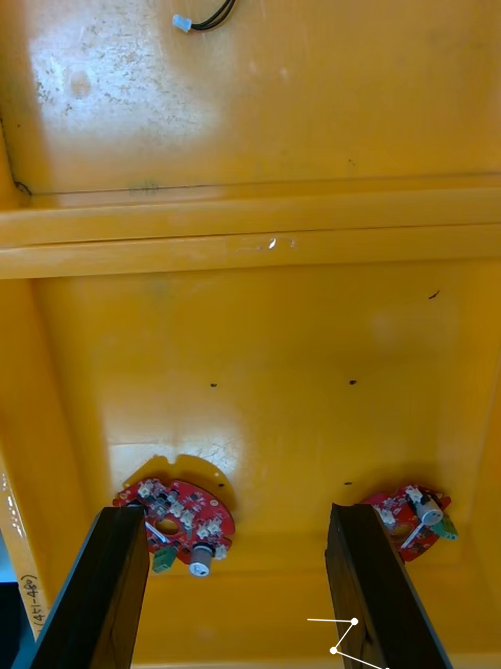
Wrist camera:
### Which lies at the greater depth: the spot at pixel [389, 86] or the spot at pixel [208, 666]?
spot at pixel [208, 666]

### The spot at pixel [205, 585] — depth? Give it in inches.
13.2

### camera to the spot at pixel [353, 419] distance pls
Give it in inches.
11.4

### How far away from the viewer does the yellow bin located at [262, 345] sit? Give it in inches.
10.6

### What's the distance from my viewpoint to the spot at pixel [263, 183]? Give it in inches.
9.3

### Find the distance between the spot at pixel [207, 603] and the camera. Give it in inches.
12.8

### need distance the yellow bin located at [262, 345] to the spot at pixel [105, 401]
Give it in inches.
4.6

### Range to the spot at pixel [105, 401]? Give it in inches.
11.2

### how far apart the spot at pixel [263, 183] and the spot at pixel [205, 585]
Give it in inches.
12.5

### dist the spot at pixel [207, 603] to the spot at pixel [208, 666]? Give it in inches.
1.7

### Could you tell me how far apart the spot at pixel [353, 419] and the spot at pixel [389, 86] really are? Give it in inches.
8.2

